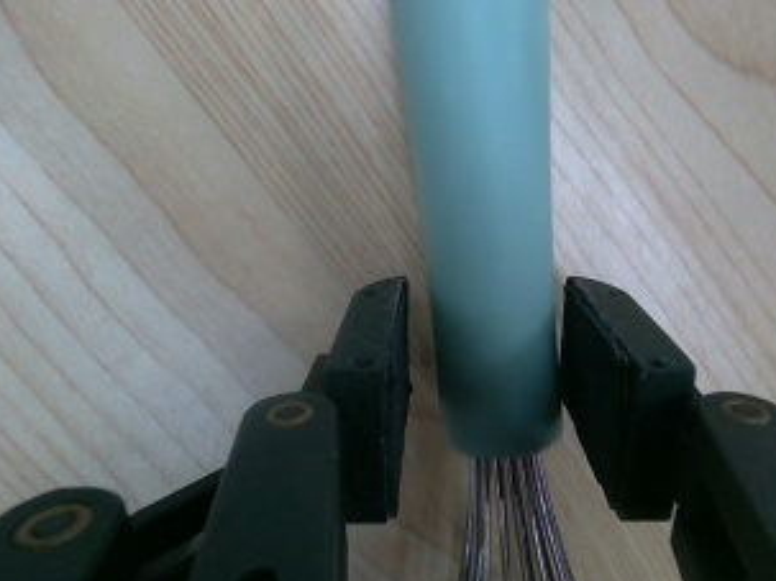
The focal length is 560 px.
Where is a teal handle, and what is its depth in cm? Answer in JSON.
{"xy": [472, 42], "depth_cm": 7.5}
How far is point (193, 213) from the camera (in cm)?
10.7
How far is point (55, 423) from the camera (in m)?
0.116
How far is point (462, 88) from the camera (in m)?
0.077
